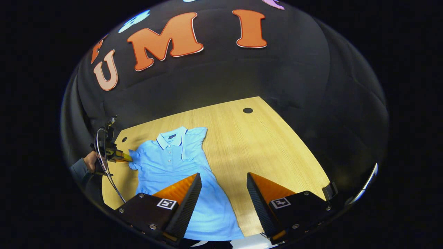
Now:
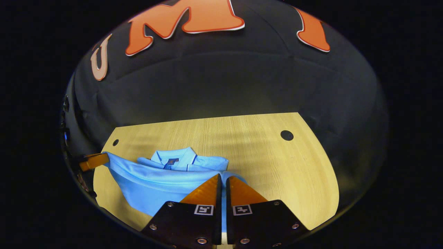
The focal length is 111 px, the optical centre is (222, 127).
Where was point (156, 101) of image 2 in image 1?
[157, 101]
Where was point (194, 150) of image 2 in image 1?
[185, 127]
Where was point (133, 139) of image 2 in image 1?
[139, 134]
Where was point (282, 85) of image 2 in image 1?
[237, 79]
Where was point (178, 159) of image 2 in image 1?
[175, 134]
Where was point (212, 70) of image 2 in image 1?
[190, 77]
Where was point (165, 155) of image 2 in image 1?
[166, 134]
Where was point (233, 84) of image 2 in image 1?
[204, 84]
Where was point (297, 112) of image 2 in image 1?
[258, 96]
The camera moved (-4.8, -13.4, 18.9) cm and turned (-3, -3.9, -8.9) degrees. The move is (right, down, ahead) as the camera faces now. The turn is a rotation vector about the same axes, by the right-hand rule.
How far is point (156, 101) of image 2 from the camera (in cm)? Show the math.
Same point in image 1: (157, 101)
Lens distortion: too large to triangulate
Depth by eye: about 36.3 cm
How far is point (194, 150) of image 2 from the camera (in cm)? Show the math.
Same point in image 1: (185, 127)
Lens distortion: too large to triangulate
Depth by eye: about 34.8 cm
